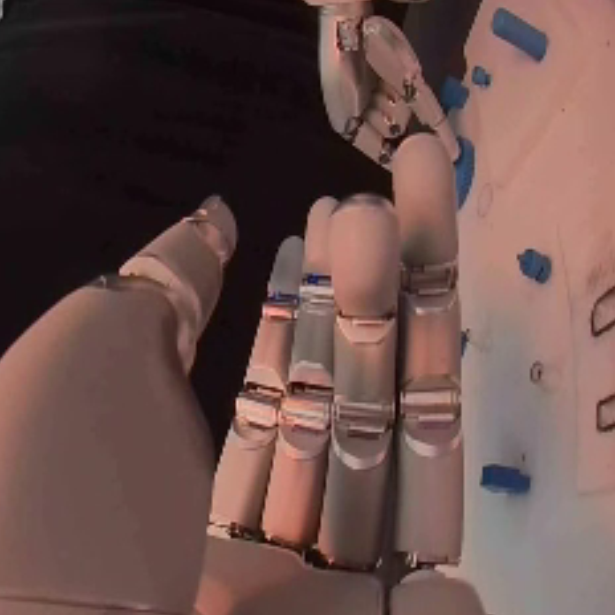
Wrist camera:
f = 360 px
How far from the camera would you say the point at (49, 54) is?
33.9 in
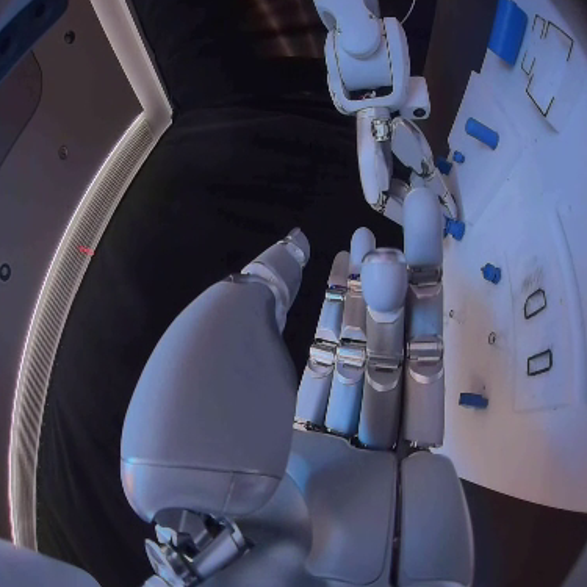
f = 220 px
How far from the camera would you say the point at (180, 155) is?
41.4 in
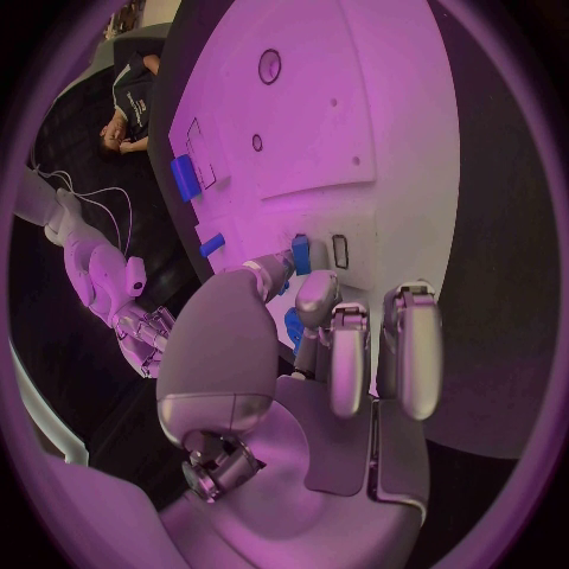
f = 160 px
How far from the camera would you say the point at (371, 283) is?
4.7 in
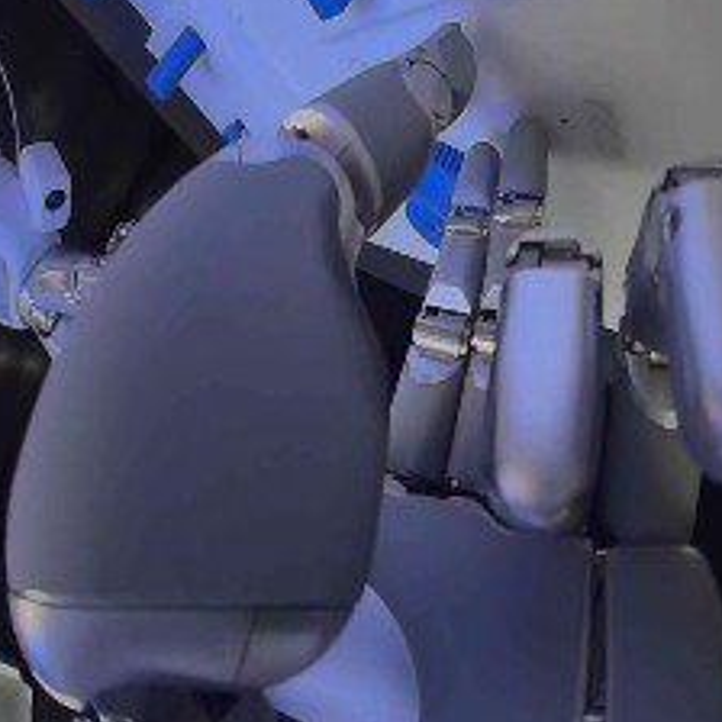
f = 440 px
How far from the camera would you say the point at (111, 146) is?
41.1 in
